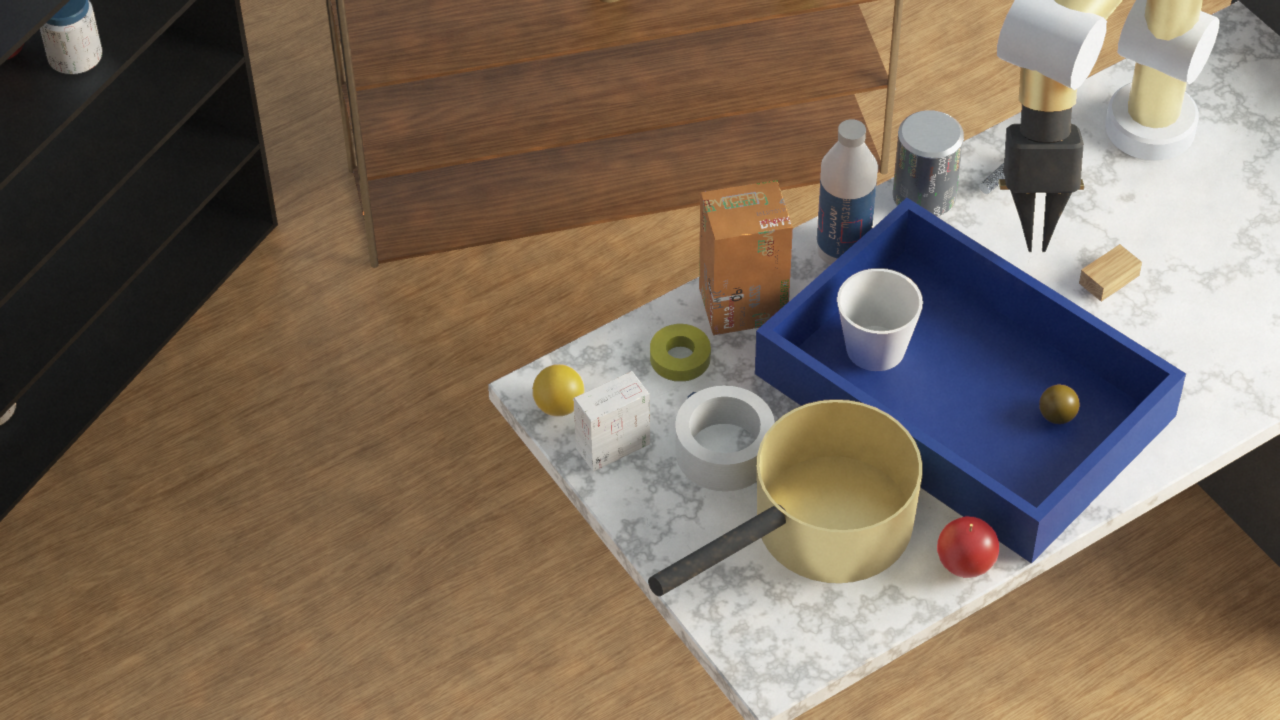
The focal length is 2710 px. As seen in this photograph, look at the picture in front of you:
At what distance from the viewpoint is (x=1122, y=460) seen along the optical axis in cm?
287.1

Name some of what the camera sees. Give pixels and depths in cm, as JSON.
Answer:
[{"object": "box", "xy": [612, 421], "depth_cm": 285.2}]

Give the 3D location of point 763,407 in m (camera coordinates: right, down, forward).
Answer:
(0.132, 0.051, 2.891)

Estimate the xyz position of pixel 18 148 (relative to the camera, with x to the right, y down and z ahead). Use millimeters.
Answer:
(-832, -283, 3623)

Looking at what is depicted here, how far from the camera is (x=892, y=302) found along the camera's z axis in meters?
2.985

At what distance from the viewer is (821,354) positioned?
2.994 metres

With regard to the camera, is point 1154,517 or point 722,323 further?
point 1154,517

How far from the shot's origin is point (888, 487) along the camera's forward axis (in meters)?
2.878

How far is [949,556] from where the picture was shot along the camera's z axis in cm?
277.6

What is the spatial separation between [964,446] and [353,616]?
1.216m

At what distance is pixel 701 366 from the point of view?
2.970 m

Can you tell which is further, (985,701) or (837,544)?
(985,701)

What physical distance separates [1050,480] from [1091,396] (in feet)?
0.414

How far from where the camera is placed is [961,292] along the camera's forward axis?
3049 millimetres

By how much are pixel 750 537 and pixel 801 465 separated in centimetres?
19.5

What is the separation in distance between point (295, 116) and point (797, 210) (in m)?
0.844

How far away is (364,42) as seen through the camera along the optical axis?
3.994 metres

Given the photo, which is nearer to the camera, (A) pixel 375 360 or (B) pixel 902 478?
(B) pixel 902 478
